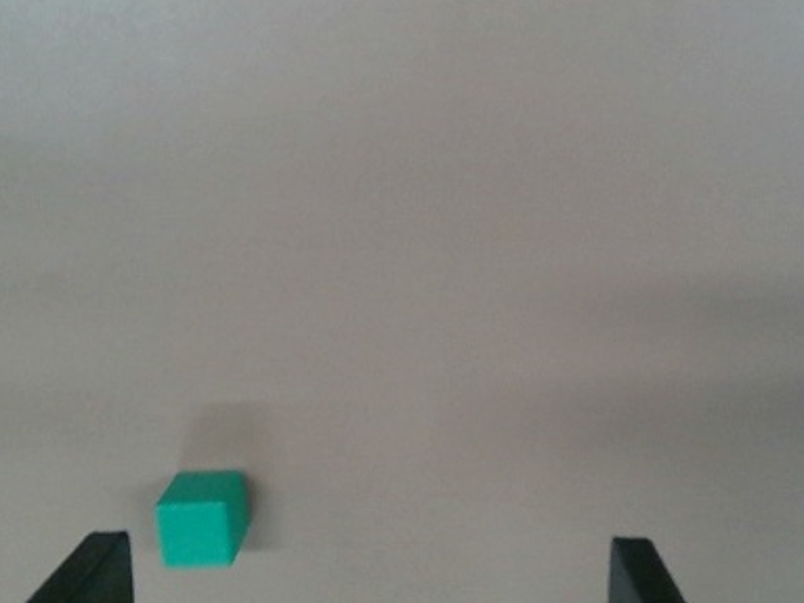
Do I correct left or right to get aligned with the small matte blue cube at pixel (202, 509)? Left.
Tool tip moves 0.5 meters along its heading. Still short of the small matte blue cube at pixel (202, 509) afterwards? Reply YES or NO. NO.
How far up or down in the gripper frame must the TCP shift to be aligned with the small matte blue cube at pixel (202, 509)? Down by 0.154 meters.
